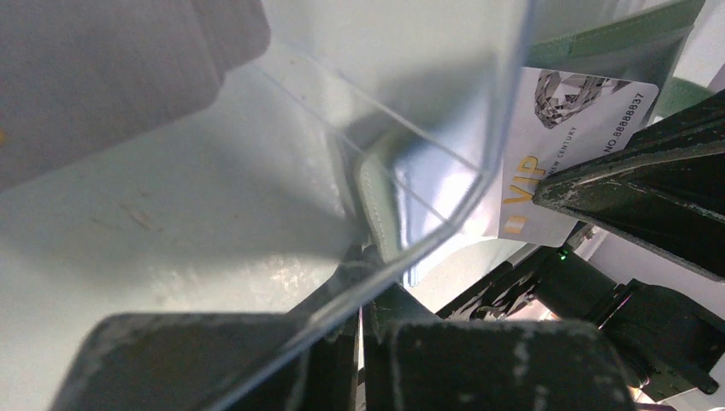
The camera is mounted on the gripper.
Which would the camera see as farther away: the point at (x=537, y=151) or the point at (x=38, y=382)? point at (x=537, y=151)
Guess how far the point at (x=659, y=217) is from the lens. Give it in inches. 6
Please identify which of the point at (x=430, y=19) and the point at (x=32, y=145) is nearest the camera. point at (x=32, y=145)
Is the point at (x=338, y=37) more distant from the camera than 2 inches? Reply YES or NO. YES
